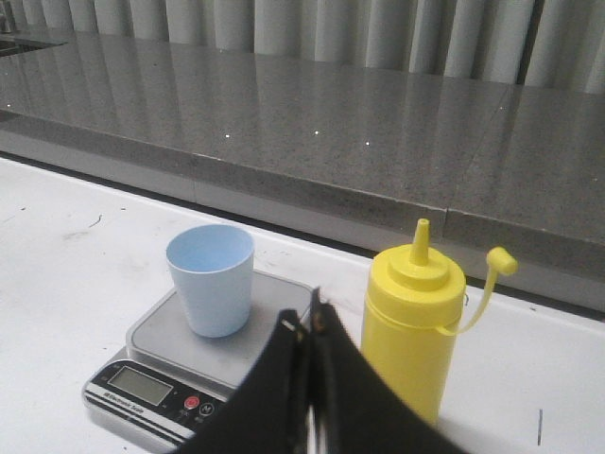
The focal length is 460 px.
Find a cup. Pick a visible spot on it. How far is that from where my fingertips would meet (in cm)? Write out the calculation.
Where the fingertips would meet: at (311, 344), depth ≈ 11.7 cm
Cup: at (212, 278), depth ≈ 37.1 cm
Forward = object depth − fingertip depth = 37.1 − 11.7 = 25.4 cm
Right of the fingertips ≈ -7.3 cm
Down from the fingertips ≈ 1.8 cm
Total distance = √(forward² + right² + down²) = √(25.4² + (-7.3)² + 1.8²) = 26.5 cm
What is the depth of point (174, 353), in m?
0.408
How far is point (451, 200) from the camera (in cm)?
54.0
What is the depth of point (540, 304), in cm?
53.2
